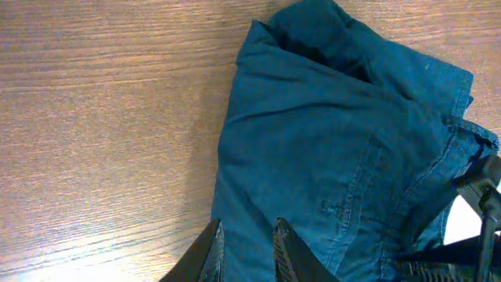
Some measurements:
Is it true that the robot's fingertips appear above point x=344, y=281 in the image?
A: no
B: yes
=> B
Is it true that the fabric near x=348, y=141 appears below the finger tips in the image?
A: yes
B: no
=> B
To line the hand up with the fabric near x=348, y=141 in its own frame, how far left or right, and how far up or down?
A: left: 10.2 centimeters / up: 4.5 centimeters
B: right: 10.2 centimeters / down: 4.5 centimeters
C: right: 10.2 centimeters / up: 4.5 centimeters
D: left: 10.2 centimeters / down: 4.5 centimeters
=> B
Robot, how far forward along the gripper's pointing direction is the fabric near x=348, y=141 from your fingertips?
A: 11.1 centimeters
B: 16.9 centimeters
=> B
